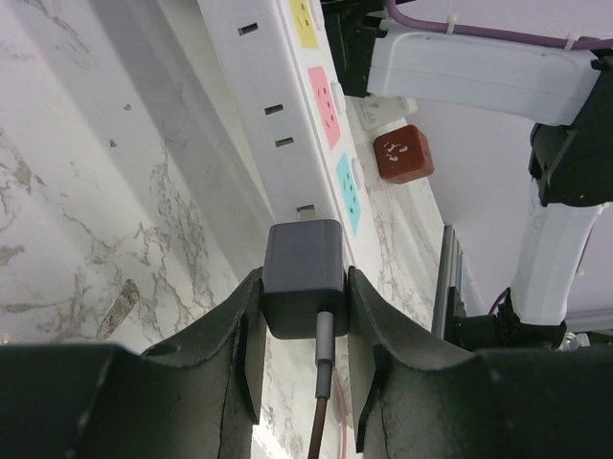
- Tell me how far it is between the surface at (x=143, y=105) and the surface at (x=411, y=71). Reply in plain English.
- Best guess: 23.3 cm.
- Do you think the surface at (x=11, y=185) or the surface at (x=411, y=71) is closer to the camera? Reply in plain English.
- It looks like the surface at (x=11, y=185) is nearer.
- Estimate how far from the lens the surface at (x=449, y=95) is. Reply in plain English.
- It's 32.9 cm away.
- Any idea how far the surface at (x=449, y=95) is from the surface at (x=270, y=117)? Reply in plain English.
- Somewhere around 24.2 cm.
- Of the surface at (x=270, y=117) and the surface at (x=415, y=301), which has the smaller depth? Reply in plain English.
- Going with the surface at (x=270, y=117).
